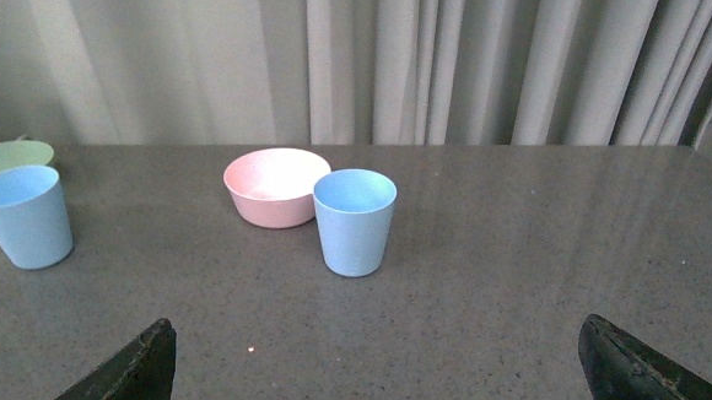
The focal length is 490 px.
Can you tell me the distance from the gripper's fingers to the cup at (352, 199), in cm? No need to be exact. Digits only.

39

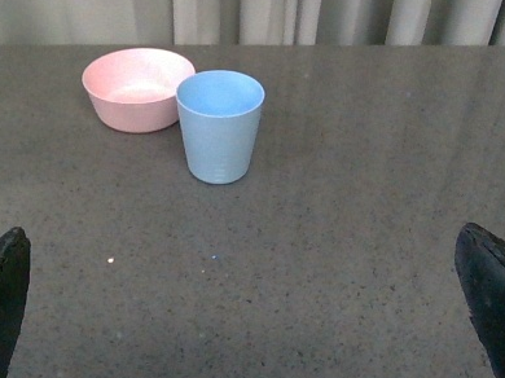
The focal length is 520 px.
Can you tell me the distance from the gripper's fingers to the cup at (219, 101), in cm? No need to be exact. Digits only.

39

